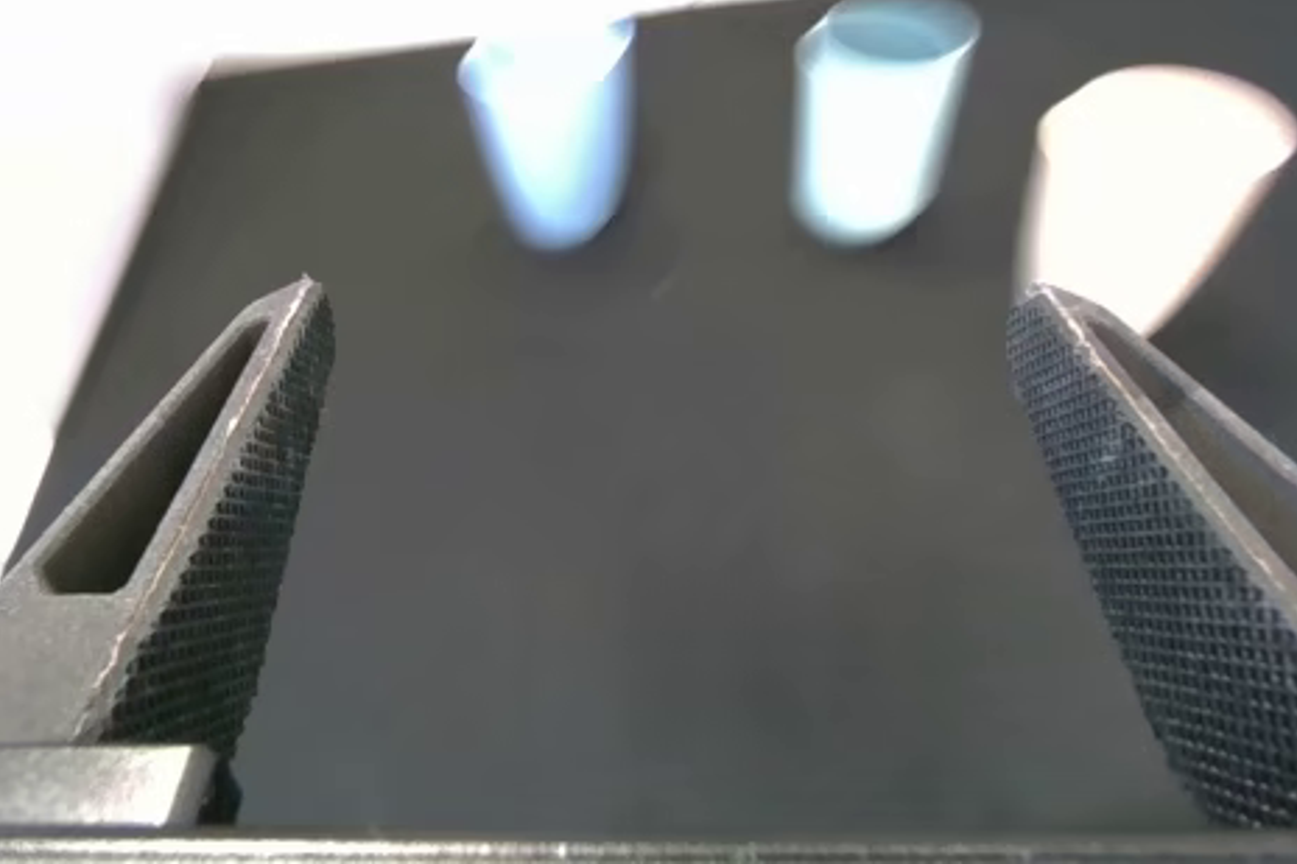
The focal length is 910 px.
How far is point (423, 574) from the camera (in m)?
0.378
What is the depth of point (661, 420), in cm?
42.2
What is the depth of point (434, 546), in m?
0.388
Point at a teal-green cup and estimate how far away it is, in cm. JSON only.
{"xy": [879, 110], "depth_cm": 41.5}
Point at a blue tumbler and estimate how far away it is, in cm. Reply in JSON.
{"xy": [546, 124], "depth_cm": 45.0}
